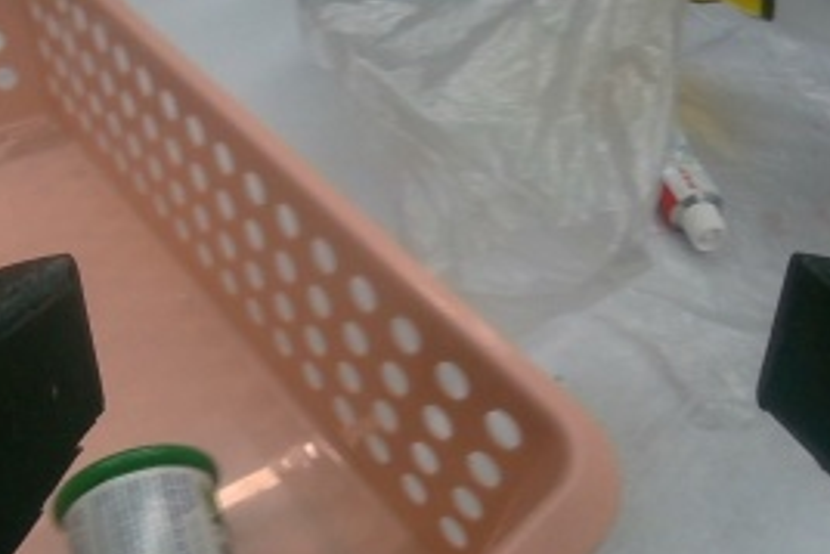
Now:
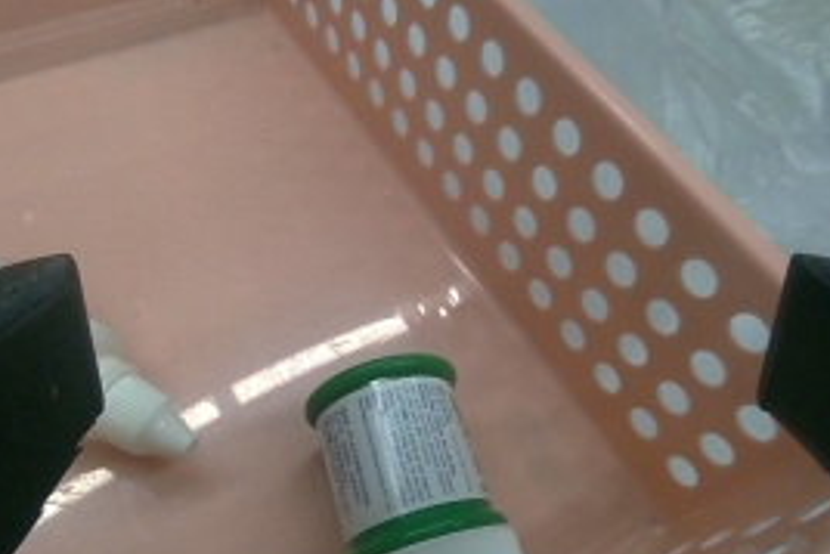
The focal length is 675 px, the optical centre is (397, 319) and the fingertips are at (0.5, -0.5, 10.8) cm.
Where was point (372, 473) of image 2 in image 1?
out of view
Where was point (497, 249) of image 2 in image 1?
[272, 338]
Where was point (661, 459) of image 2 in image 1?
[435, 523]
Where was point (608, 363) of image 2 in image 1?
[374, 434]
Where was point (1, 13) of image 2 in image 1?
out of view
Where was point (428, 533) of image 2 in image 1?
out of view
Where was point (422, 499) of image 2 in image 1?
out of view
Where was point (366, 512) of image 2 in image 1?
out of view
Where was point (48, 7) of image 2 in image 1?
out of view
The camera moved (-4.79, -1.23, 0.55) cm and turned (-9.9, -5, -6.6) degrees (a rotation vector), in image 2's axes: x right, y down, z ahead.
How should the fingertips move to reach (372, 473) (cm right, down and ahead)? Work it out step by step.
Match in image 1: out of view, so can't triangulate
Depth by eye ≈ 14.6 cm
Right of the camera = (x − centre x) × depth / focal length = (372 − 397) × 14.6 / 675 = -0.5 cm
Down from the camera = (y − centre y) × depth / focal length = (473 − 319) × 14.6 / 675 = 3.3 cm
Offset = (right, down, depth) − fingertips = (-0.5, 3.3, 14.6) − (0.5, -0.5, 10.8) = (-1.0, 3.8, 3.8) cm
If I closed now, would that point be between the fingertips? no
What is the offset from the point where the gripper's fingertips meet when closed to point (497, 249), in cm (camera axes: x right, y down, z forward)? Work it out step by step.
Match in image 1: (272, 338)
Lens distortion: small
Corrected for the turn = (272, 338) rotated by (9.9, 5, 6.6) degrees = (336, 210)
Disparity in x = 336 − 497 = -161 px
Pixels from centre = 336 − 397 = -61 px
Depth = (focal length × move right − pixels from centre × move ahead) / disparity = (675 × (-4.79) − (-61) × 0.55) / (-161) = (-3233.25 − (-33.55)) / (-161) = -3199.7 / (-161) = 19.9 cm
Right of the camera = (x − centre x) × depth / focal length = (497 − 397) × 19.9 / 675 = 2.9 cm
Down from the camera = (y − centre y) × depth / focal length = (249 − 319) × 19.9 / 675 = -2.1 cm
Offset = (right, down, depth) − fingertips = (2.9, -2.1, 19.9) − (0.5, -0.5, 10.8) = (2.4, -1.6, 9.1) cm
If I closed now, would that point be between the fingertips? no
